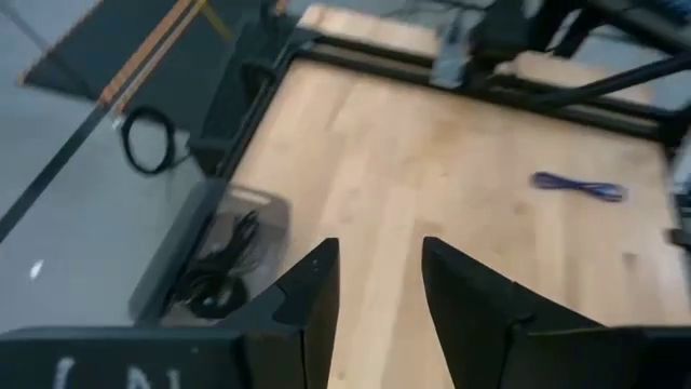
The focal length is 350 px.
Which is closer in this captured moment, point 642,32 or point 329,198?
point 329,198

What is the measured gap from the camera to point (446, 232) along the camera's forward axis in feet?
1.769

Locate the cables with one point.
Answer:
[220, 269]

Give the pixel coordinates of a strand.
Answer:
(581, 186)

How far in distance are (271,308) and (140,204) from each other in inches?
64.32

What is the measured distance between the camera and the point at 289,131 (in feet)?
2.017

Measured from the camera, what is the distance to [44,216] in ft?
4.625

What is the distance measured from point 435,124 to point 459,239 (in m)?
0.225

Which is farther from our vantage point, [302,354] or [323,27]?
[323,27]

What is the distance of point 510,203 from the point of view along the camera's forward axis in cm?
57.0

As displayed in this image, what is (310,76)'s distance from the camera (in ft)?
2.240

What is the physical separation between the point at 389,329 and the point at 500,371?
43.1cm

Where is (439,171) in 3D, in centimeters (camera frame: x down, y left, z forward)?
(-4.5, -15.6, 59.3)

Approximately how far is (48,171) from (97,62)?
67.4 cm

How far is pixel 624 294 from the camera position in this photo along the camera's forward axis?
50.7 centimetres

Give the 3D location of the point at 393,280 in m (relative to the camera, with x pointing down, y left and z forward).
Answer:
(0.117, -0.065, 0.499)

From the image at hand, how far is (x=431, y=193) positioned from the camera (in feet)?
1.873

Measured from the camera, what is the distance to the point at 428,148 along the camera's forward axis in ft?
2.016

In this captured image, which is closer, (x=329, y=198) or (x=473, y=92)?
(x=329, y=198)
